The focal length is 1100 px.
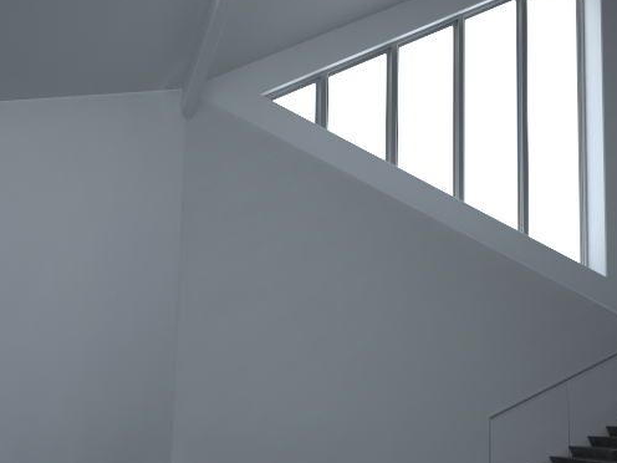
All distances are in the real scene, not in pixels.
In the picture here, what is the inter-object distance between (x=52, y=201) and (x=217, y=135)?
12.4 ft

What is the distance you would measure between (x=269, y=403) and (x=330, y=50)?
18.6 feet

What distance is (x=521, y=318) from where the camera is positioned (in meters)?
18.3

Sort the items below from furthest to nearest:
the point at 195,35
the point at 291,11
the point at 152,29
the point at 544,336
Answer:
the point at 544,336 > the point at 291,11 > the point at 195,35 > the point at 152,29

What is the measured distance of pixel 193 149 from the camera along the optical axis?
54.1 feet

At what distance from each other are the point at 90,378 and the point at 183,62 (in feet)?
15.8

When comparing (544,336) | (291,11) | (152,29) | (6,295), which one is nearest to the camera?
(6,295)

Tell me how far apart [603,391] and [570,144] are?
4423 millimetres

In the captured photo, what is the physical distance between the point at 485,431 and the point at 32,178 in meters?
8.55

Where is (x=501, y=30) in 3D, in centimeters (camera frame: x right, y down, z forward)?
(343, -356, 1972)

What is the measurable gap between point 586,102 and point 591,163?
45.2 inches

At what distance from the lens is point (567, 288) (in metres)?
18.7

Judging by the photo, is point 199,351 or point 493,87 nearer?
point 199,351

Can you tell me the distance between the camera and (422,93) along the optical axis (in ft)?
62.0

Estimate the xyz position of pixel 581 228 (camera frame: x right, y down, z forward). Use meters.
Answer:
(4.84, -0.05, 19.71)

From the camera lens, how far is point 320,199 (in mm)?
17180

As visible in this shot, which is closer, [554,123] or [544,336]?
[544,336]

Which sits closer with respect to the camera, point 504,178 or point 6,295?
point 6,295

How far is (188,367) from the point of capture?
1597cm

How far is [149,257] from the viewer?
50.7 feet

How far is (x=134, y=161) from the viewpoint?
15.2 metres

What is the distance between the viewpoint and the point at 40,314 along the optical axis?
520 inches

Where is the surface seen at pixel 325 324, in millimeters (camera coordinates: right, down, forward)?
(255, 1421, 16907)
